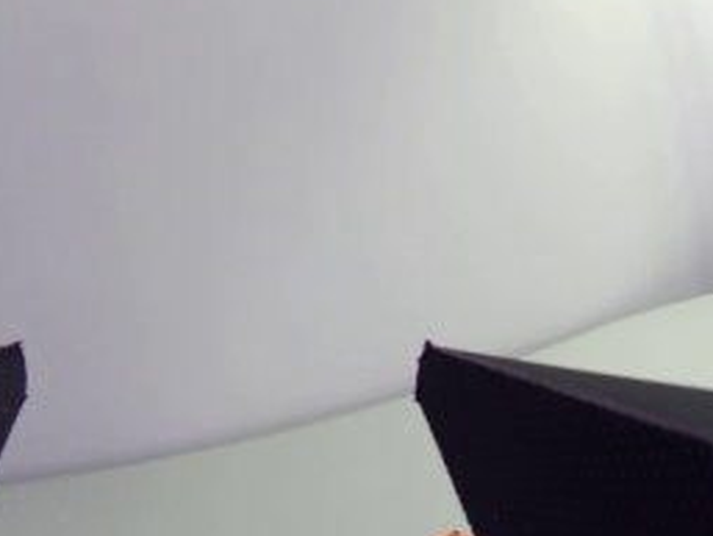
Operator: closer to camera: point (520,15) or point (331,429)?
Robot: point (331,429)
Operator: how far between point (176,112) and point (331,429)
A rough figure will do.
Robot: about 45 cm
Operator: Which sits further from the lens, point (126,498) or point (400,112)?
Robot: point (400,112)
